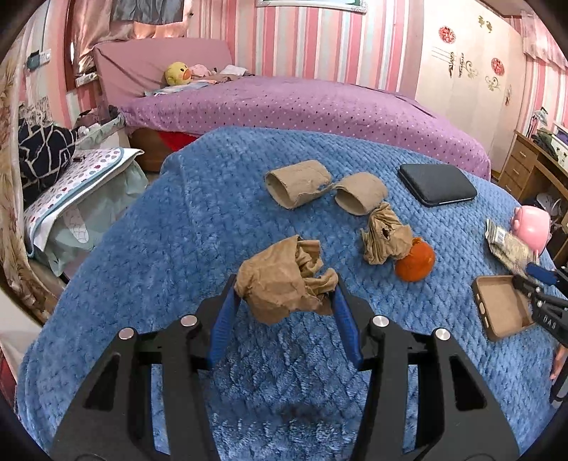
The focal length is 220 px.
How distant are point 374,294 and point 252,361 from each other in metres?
0.104

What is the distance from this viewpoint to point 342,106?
31.95 inches

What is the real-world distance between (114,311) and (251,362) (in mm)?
111

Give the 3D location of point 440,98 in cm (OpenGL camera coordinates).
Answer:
(159.4, 130.4, -151.6)

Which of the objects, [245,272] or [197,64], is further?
[197,64]

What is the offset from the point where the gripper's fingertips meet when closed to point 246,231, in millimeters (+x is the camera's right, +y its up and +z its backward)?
(-33, 30, -64)

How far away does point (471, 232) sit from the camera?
21.3cm

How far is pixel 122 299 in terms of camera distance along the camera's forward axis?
0.425 feet

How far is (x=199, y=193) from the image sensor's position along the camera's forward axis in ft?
0.725

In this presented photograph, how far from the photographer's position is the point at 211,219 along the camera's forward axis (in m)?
0.199

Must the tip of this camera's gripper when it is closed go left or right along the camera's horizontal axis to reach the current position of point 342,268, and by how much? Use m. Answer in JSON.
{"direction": "right", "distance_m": 0.048}

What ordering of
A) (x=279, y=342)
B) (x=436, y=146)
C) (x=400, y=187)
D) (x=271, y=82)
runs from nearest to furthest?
(x=279, y=342), (x=400, y=187), (x=436, y=146), (x=271, y=82)

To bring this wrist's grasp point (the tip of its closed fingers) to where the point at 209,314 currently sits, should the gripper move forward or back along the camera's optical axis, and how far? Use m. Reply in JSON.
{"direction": "back", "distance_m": 0.052}

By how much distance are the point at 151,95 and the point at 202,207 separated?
1.517 m

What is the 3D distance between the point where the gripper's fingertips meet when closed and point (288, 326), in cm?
3.2

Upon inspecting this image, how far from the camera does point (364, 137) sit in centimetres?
81.3

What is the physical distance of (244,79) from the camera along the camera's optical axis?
5.420 feet

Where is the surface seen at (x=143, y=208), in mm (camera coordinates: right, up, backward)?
(-156, 19, -207)

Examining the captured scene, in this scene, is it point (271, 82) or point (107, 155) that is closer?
point (107, 155)

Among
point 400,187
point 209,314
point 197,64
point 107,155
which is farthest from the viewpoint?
point 197,64

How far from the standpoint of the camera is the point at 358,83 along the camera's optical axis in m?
2.159

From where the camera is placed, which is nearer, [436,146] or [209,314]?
[209,314]

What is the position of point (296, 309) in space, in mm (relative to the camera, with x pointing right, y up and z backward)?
(6, -39, -97)

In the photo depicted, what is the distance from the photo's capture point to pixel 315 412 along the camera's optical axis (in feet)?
0.298

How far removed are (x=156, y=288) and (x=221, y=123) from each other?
0.926 meters

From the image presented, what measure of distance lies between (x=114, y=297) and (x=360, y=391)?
190mm
